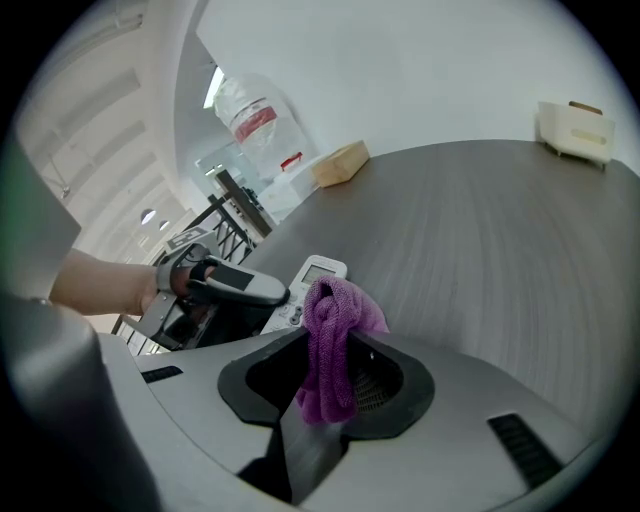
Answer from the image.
Locate the bunched purple fuzzy cloth and estimate the distance from the camera (mm).
Answer: (x=340, y=305), 98 mm
